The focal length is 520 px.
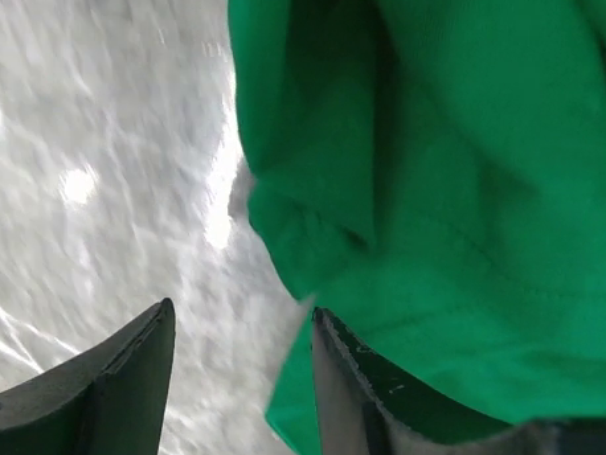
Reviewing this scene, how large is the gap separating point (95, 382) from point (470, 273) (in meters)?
0.110

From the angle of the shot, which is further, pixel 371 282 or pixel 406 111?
pixel 371 282

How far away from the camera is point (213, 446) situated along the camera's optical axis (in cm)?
22.8

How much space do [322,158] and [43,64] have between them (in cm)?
9.7

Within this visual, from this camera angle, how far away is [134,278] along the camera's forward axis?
19.2 cm

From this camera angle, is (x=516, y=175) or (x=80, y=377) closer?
(x=80, y=377)

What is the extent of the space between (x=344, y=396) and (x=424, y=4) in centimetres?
8.1

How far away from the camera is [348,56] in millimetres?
134

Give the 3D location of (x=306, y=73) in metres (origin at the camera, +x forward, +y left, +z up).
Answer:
(0.130, -0.001, 0.038)

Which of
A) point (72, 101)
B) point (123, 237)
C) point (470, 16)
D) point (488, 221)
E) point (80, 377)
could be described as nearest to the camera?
point (80, 377)

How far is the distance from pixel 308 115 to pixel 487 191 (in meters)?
0.050

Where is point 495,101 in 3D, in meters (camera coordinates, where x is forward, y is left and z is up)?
(0.118, -0.042, 0.028)

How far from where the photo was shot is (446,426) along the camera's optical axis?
0.068 meters

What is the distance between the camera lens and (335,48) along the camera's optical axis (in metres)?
0.132

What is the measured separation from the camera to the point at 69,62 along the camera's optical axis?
0.159 metres

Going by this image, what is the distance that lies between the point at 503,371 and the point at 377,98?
0.100m

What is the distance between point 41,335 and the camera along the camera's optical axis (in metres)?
0.211

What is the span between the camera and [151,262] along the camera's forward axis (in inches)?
7.40

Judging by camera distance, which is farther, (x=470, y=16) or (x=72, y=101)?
(x=72, y=101)

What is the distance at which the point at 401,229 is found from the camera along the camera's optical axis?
15.9cm

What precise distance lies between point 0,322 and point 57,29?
0.128 m

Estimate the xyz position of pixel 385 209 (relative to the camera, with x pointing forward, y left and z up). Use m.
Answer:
(0.157, -0.024, 0.005)

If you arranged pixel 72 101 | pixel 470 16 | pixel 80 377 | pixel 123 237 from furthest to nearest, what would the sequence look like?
pixel 123 237 → pixel 72 101 → pixel 470 16 → pixel 80 377
